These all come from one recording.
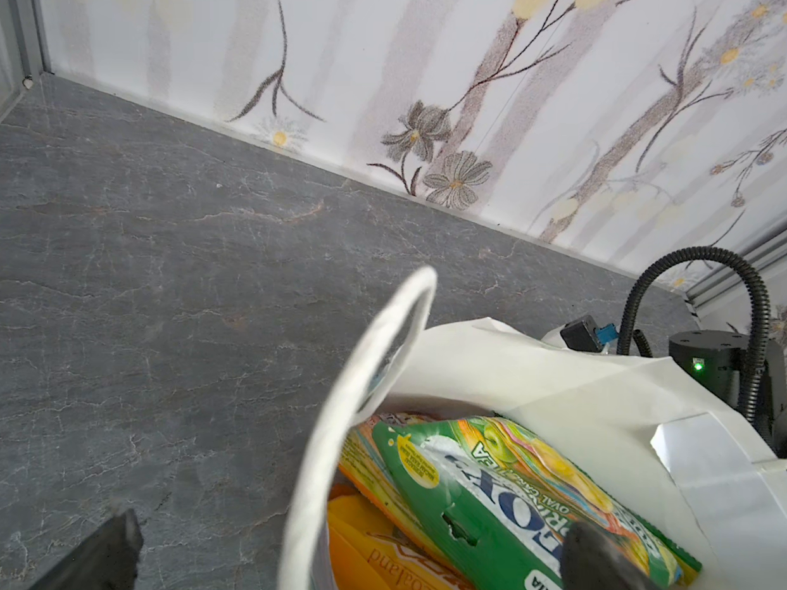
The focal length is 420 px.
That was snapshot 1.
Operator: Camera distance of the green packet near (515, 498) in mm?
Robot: 197 mm
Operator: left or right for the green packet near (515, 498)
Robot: right
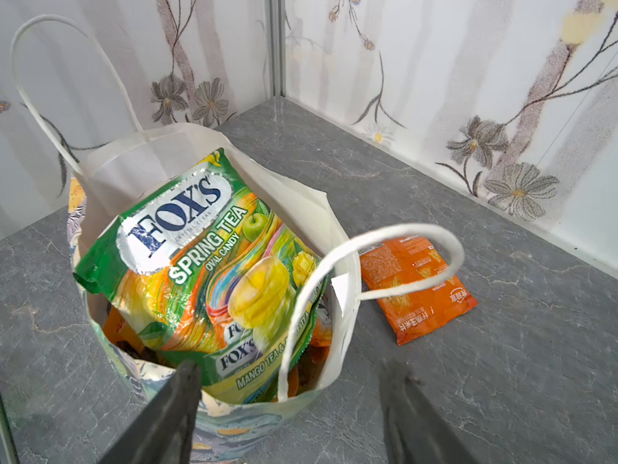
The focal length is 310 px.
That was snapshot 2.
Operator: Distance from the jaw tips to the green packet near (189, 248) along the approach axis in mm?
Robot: 101 mm
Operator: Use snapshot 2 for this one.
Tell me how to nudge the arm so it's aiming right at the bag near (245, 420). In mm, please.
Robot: left by 20 mm and down by 79 mm
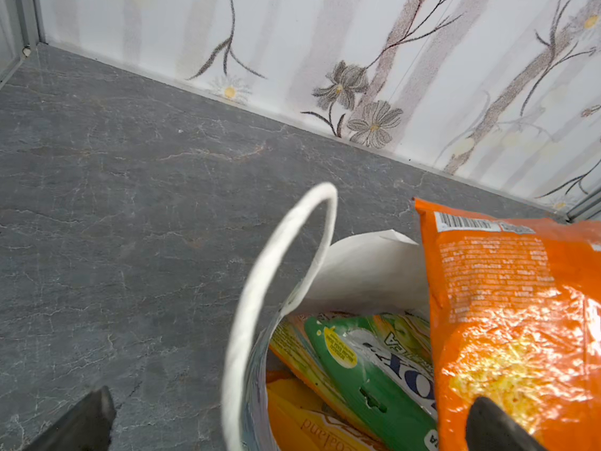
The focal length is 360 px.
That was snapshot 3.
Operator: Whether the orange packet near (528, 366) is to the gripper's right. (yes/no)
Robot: yes
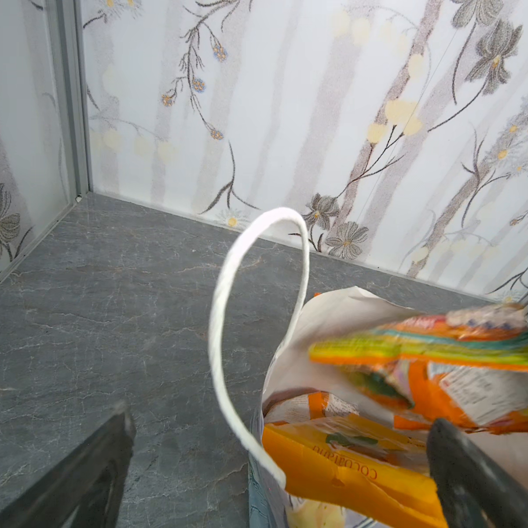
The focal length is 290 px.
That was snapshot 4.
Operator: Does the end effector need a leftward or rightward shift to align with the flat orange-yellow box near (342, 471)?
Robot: right
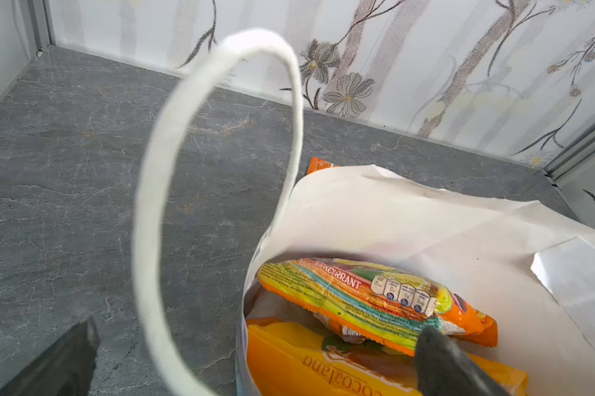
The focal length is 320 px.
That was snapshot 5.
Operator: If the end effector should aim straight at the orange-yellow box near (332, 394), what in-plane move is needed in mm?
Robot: right by 38 mm and down by 77 mm
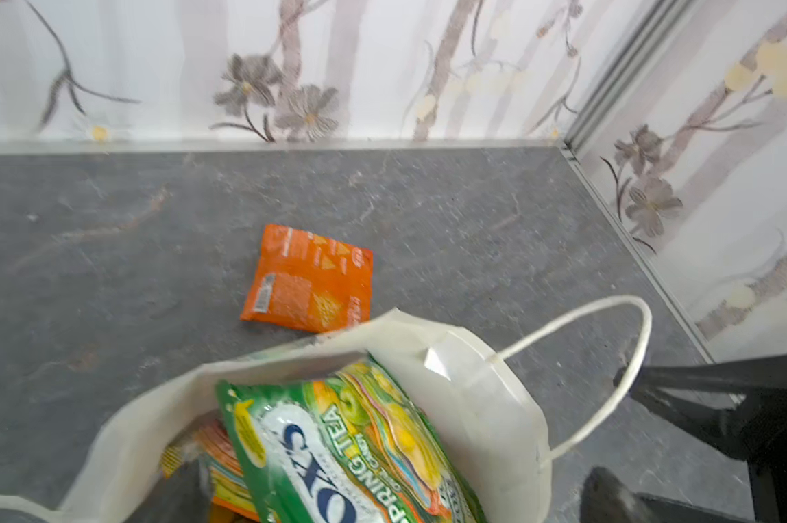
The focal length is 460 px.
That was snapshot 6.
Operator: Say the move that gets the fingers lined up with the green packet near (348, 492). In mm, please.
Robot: left by 20 mm and down by 115 mm
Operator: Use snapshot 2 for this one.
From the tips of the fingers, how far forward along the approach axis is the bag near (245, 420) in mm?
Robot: 33 mm
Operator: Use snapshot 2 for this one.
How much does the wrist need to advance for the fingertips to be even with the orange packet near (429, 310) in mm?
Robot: 249 mm
